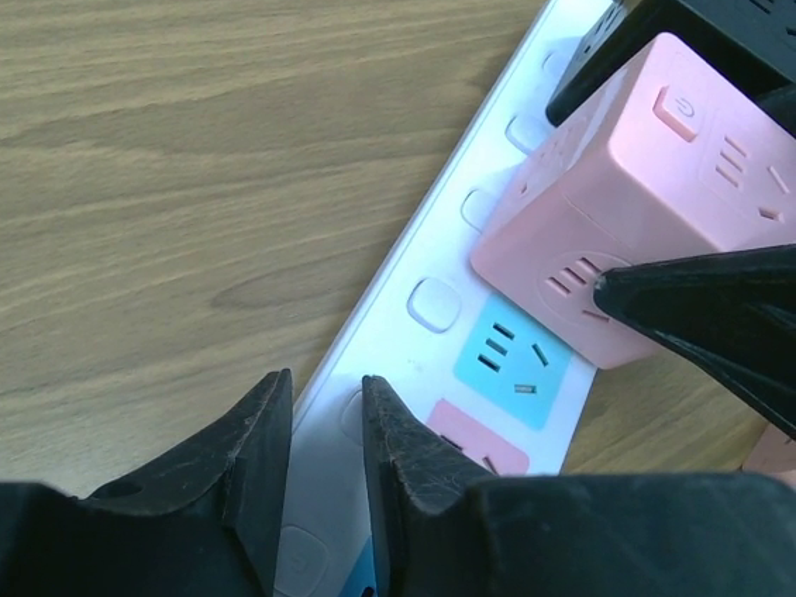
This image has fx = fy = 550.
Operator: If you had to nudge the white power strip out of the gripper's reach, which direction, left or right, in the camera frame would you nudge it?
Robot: right
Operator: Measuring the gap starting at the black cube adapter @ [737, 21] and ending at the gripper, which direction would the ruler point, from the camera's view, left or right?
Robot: left
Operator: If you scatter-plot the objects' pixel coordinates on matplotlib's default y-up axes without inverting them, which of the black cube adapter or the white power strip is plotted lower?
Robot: the black cube adapter
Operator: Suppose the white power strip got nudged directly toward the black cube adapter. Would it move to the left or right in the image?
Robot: right
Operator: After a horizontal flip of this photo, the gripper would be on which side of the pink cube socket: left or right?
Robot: right
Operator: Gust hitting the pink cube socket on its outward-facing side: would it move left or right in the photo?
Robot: left
